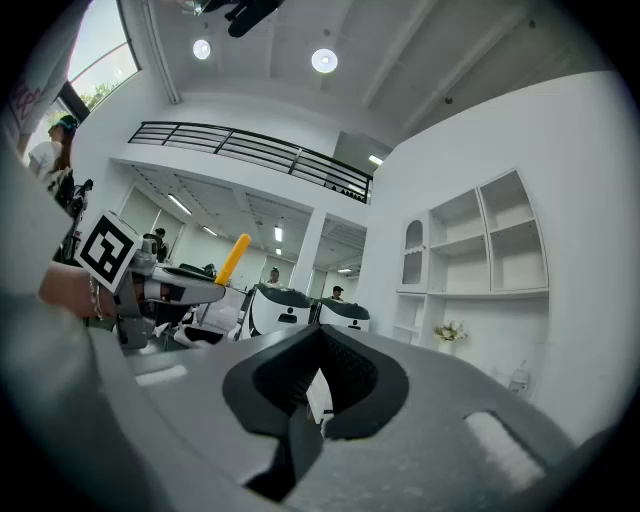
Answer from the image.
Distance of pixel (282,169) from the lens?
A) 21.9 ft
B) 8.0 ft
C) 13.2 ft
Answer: B
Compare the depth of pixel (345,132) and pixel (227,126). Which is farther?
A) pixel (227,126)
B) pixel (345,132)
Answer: B
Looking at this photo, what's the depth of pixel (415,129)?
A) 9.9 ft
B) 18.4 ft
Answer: A
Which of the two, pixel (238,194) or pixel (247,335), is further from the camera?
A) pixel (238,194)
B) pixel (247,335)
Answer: A
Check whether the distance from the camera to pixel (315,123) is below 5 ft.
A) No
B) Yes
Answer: A
